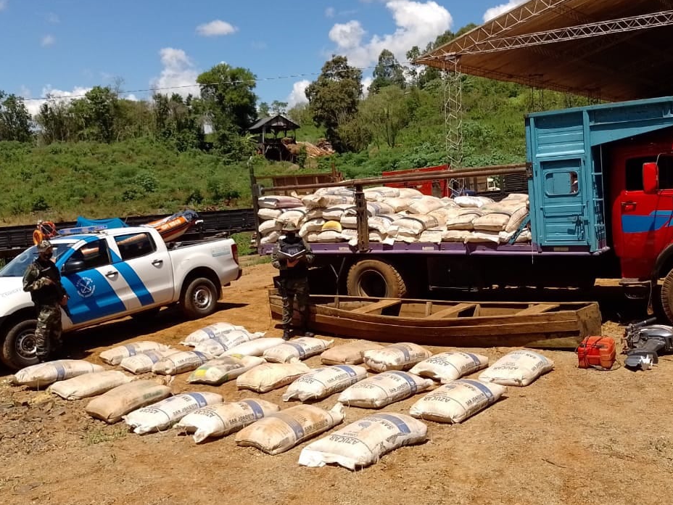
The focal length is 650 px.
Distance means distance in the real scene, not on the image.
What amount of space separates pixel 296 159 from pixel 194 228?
40343 mm

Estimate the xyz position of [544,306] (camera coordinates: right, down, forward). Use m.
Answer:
(2.63, 0.68, 8.10)

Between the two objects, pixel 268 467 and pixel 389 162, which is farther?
pixel 389 162

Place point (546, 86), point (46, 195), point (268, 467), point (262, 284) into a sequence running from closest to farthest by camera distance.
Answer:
point (268, 467), point (262, 284), point (546, 86), point (46, 195)

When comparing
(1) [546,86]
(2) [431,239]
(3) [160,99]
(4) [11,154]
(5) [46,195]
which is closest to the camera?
(2) [431,239]

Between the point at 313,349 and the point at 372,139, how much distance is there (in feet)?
161

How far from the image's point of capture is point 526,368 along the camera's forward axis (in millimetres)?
6481

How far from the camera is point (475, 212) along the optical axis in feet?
31.1

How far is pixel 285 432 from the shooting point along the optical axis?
17.3ft

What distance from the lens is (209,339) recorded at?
8.79m

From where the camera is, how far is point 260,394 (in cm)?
690

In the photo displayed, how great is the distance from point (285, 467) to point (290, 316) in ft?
14.2

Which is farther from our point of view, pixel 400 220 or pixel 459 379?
pixel 400 220

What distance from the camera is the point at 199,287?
444 inches

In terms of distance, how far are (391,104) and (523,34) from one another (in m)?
40.3

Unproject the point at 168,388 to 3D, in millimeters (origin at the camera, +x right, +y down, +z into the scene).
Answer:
(-1751, 1423, 7004)

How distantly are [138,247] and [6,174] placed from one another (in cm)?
4088

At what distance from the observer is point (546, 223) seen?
8.58m

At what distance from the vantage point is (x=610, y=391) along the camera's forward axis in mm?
6129

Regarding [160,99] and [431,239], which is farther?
[160,99]

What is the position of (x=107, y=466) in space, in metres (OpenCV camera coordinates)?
(-1.83, 1.72, 5.40)

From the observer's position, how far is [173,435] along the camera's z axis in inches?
234

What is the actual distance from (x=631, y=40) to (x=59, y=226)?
18704 mm
